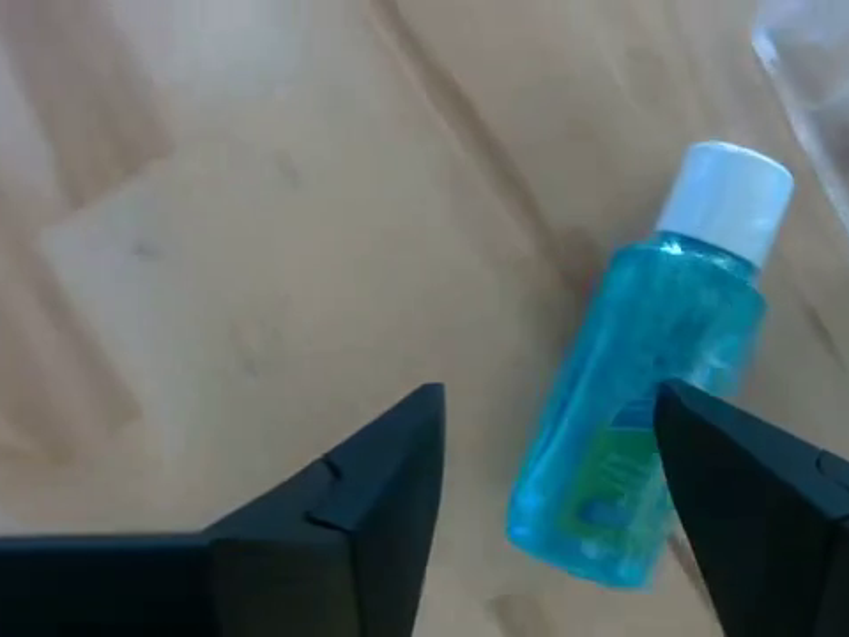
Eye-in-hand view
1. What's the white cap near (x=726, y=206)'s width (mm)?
The white cap near (x=726, y=206): about 23 mm.
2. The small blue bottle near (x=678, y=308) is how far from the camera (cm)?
The small blue bottle near (x=678, y=308) sits about 11.2 cm away.
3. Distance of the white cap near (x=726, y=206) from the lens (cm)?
Approximately 11.3 cm.
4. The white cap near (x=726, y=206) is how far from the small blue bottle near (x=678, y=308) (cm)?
Somewhere around 2.2 cm.
